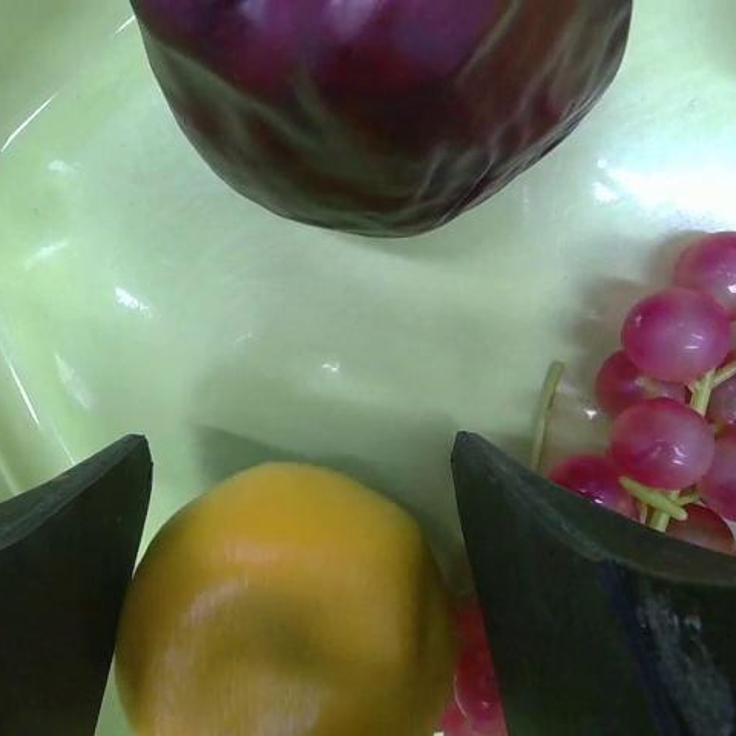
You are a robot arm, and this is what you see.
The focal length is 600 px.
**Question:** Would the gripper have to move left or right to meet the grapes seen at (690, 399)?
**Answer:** Going by the photo, right.

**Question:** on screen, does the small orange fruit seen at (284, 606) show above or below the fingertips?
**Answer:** In the picture, the small orange fruit seen at (284, 606) is below the fingertips.

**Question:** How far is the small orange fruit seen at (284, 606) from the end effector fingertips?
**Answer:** I estimate 1.7 in.

